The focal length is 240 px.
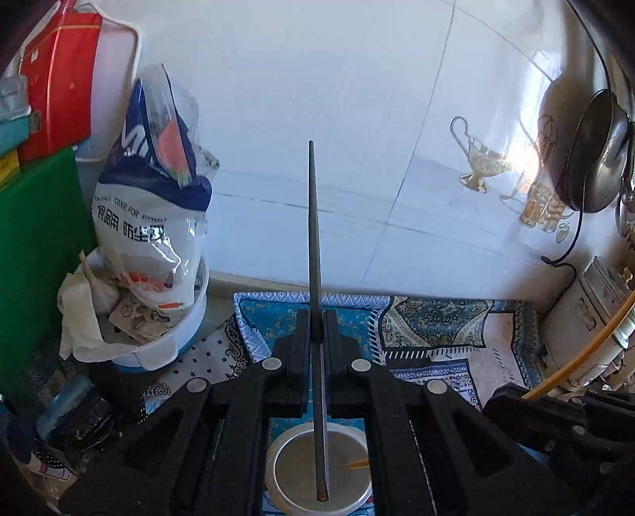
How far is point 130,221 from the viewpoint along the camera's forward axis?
0.516ft

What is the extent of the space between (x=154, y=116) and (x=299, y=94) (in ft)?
0.460

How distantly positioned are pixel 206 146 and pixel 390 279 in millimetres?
303

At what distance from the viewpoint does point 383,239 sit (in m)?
0.307

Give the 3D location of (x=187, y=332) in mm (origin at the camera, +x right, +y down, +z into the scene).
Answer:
(-137, 81, 221)

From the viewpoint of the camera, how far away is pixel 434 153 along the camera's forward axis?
0.235 meters

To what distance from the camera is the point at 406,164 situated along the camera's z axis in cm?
24.6

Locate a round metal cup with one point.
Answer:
(294, 471)

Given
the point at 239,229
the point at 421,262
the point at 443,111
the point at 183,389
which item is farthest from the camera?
the point at 421,262

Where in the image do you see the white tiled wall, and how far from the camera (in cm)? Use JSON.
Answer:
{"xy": [357, 99], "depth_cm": 20.4}

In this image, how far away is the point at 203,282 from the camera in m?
0.246

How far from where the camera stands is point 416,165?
246 millimetres

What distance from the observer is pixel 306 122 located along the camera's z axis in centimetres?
22.0

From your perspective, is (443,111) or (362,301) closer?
(443,111)

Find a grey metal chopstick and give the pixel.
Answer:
(316, 246)

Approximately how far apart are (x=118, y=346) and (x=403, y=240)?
35.2cm

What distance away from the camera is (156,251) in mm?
177

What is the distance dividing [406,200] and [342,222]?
8.3 cm

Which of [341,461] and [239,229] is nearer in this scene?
[341,461]

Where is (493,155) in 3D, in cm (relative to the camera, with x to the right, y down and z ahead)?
(21.8, -12.4, 22.7)
